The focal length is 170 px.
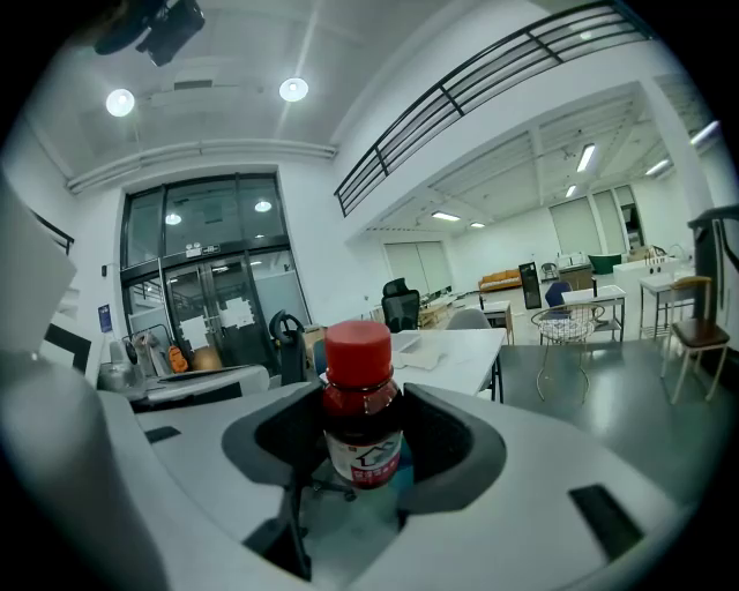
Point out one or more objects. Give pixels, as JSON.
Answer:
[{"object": "small bottle", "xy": [361, 405]}]

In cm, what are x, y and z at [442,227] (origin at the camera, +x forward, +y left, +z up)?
(535.6, -257.2, 239.3)

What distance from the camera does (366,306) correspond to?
11.786ft

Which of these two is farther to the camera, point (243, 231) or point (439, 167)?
point (243, 231)

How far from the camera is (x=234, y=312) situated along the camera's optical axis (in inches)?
105.55

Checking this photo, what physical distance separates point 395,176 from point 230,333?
146.95 inches

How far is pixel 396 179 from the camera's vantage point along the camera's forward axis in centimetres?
225.6

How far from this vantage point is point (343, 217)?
377.9 centimetres

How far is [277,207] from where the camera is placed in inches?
130.54

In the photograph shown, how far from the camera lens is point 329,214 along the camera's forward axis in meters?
3.619

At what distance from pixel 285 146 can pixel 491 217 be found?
6.145 metres

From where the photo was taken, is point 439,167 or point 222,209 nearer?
point 439,167

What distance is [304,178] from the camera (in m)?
3.341

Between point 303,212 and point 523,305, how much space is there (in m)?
5.418

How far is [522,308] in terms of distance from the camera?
3189mm

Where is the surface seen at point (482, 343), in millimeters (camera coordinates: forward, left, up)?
(652, -492, -188)

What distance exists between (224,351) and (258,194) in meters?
3.231

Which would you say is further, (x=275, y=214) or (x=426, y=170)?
(x=275, y=214)
